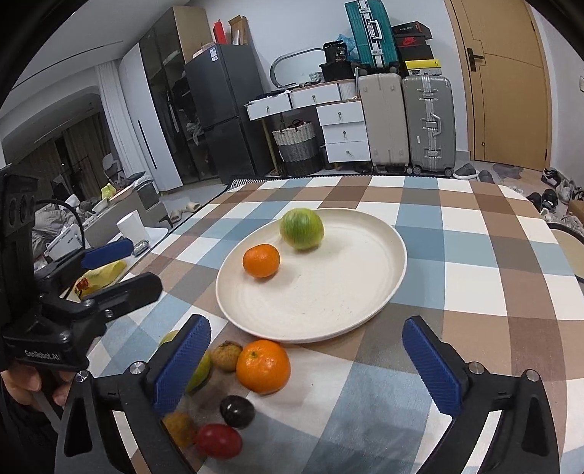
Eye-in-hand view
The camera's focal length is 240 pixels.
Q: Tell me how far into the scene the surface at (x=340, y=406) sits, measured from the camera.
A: approx. 0.4 ft
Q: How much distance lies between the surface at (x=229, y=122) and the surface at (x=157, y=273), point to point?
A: approx. 6.5 ft
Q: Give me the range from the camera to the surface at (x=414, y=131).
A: approx. 4.4 ft
